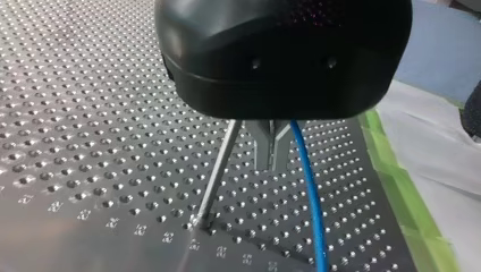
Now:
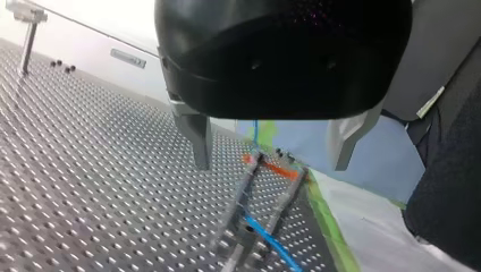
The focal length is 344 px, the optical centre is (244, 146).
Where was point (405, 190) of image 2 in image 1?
[469, 91]
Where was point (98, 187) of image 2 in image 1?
[141, 80]
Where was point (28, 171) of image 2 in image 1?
[80, 66]
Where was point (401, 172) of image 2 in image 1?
[466, 72]
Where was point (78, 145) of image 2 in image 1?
[123, 45]
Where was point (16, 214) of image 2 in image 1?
[71, 99]
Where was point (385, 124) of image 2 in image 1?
[455, 18]
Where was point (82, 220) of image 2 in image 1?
[128, 105]
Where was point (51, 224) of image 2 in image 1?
[102, 107]
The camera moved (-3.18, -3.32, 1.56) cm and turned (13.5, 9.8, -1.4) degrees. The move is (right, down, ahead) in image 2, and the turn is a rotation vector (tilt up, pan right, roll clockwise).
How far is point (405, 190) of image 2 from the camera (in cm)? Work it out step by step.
Same point in image 1: (469, 91)
Lens distortion: small
Without the rotation = (469, 91) rotated by (-13.5, -9.8, 1.4) degrees = (392, 178)
Shift in x = 392 - 405 = -13 px
Pixels from centre = 392 - 244 = 148 px
Depth = (focal length * move right - pixels from centre * move ahead) / shift = (344 * (-3.18) - 148 * 1.56) / (-13) = (-1093.92 - 230.88) / (-13) = -1324.8 / (-13) = 101.9 cm
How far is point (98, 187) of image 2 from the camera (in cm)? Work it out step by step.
Same point in image 1: (141, 80)
Lens distortion: small
Without the rotation = (141, 80) rotated by (-13.5, -9.8, 1.4) degrees = (76, 157)
Shift in y = 157 - 187 = -30 px
Pixels from centre = 157 - 146 = 11 px
Depth = (focal length * move down - pixels from centre * move ahead) / shift = (344 * (-3.32) - 11 * 1.56) / (-30) = (-1142.08 - 17.16) / (-30) = -1159.24 / (-30) = 38.6 cm
